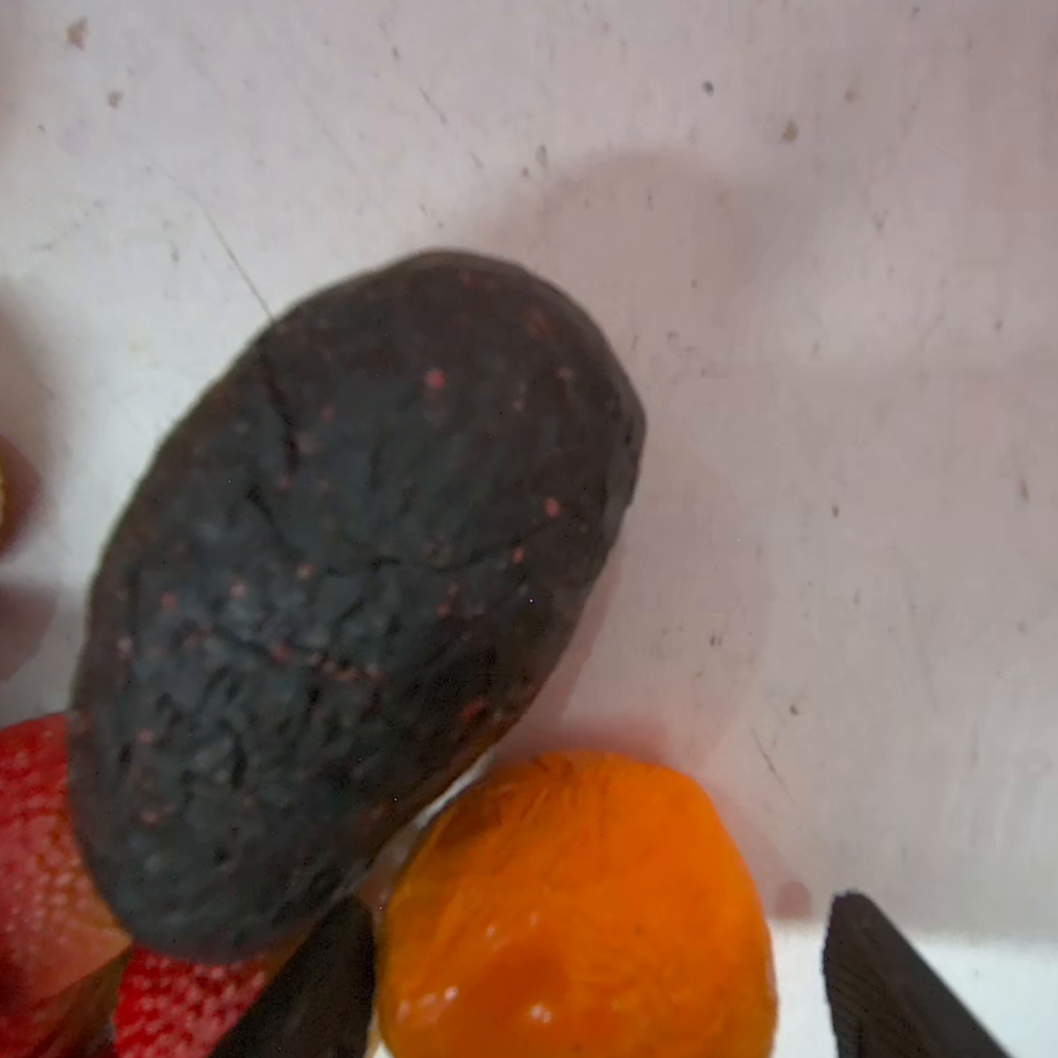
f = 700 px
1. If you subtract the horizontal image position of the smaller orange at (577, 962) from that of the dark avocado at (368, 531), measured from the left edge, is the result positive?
no
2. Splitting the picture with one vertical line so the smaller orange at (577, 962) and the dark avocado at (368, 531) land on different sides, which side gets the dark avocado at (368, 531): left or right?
left
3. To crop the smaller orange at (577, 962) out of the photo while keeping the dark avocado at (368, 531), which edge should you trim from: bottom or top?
bottom
